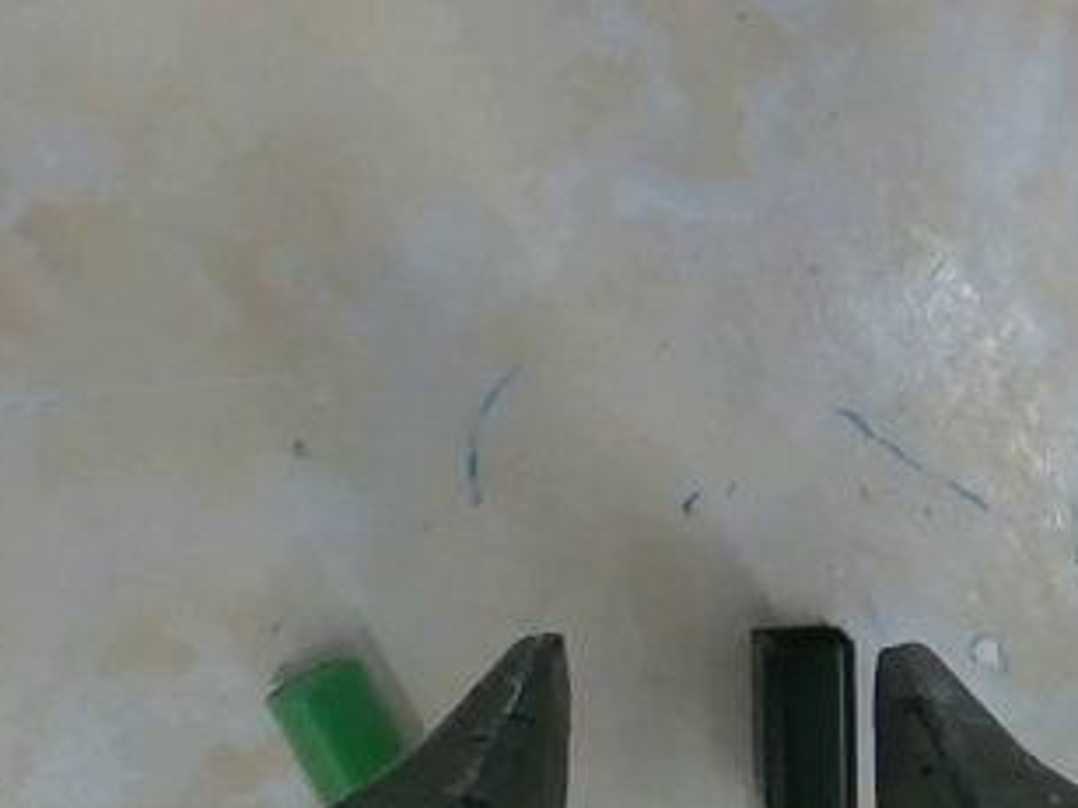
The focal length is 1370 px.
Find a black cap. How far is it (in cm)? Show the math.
Location: (803, 757)
Opposite edges: (757, 759), (855, 759)
Apparent size = 855 - 757 = 98 px
Physical size: about 1.2 cm
Distance from the camera = focal length * physical size / apparent size = 1370 * 1.2 / 98 = 16.8 cm
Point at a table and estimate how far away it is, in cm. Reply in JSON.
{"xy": [1051, 85], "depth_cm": 17.6}
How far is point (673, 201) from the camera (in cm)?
17.3
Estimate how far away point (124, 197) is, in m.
0.166
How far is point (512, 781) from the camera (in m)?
0.114
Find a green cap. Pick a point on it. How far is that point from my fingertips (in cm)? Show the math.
Where the fingertips would meet: pixel (730, 682), depth: about 14.9 cm
Green cap: pixel (330, 722), depth: about 16.8 cm
Ahead = object depth - fingertip depth = 16.8 - 14.9 = 1.9 cm
Right of the fingertips: about -4.9 cm
Down from the fingertips: about 0.8 cm
Straight-line distance = sqrt(ahead^2 + right^2 + down^2) = sqrt(1.9^2 + (-4.9)^2 + 0.8^2) = 5.3 cm
